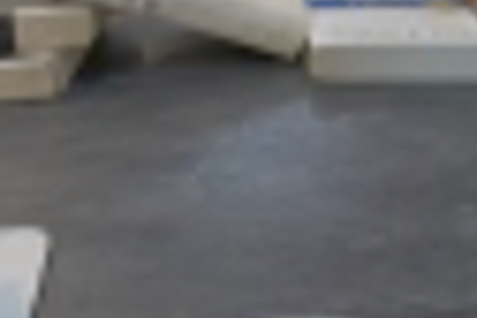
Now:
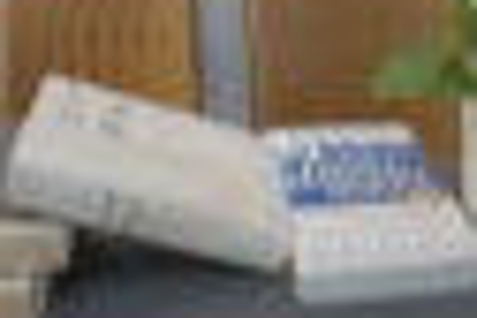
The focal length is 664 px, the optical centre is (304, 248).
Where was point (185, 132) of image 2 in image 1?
out of view
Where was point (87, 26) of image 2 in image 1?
out of view
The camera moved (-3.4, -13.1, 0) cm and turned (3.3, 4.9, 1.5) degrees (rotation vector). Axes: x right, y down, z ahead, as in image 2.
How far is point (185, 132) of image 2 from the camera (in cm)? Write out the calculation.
In image 1: out of view, so can't triangulate
Depth by eye ≈ 54.2 cm
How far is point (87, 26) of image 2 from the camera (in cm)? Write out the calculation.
In image 1: out of view, so can't triangulate
Depth by eye ≈ 120.1 cm
